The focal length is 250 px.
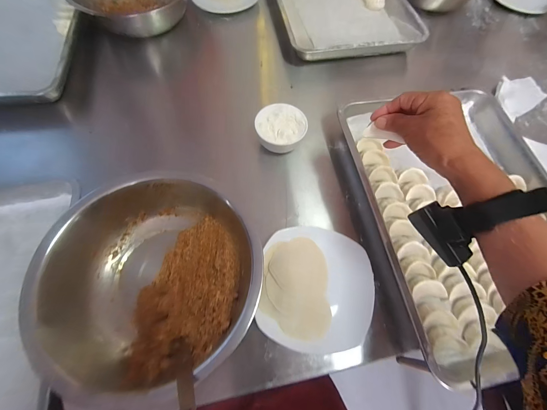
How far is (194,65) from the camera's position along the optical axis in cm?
77.4

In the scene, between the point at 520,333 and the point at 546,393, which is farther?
the point at 520,333

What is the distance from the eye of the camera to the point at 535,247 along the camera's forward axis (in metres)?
0.199

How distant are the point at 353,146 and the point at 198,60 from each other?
59.9cm

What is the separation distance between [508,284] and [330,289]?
21.3 centimetres

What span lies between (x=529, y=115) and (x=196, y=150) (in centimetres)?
106.6

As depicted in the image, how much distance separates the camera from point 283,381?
0.339 metres

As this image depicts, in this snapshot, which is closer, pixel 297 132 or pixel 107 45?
pixel 297 132

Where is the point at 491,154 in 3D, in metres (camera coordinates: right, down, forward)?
(0.455, -0.104, 0.506)

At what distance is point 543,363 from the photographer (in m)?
0.182

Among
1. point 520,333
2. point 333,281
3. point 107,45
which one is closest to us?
point 520,333

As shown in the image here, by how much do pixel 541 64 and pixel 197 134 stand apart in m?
1.093

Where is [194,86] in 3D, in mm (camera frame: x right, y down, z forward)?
(-266, -401, 845)

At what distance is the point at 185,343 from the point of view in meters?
0.325

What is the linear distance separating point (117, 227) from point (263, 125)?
0.993 ft

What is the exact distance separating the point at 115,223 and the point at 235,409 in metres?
0.357

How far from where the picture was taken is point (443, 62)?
0.687 meters

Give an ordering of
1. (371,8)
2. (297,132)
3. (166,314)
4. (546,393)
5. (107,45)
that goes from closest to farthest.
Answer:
1. (546,393)
2. (166,314)
3. (297,132)
4. (107,45)
5. (371,8)

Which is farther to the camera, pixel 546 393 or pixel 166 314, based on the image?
pixel 166 314

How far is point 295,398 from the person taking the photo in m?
0.378

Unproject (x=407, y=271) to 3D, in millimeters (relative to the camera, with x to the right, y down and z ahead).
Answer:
(215, 108, 391)

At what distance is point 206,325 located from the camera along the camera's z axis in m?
0.331

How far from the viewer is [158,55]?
0.691 metres
